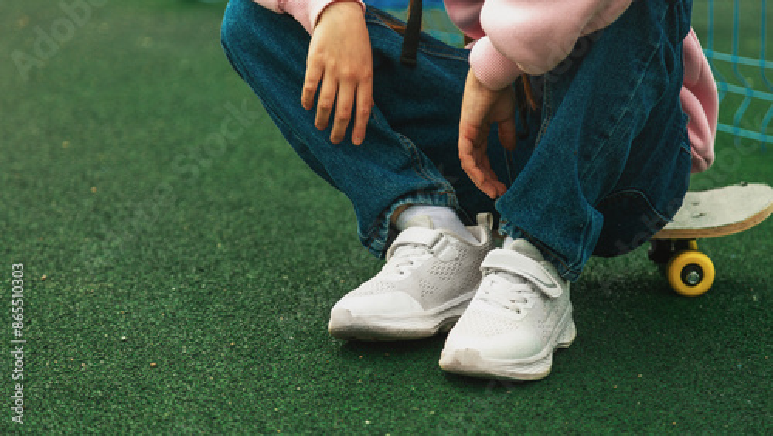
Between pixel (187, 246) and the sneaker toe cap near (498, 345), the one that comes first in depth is the sneaker toe cap near (498, 345).
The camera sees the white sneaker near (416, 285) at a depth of 1.42 m.
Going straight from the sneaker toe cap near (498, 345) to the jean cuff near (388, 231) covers 0.23 m.
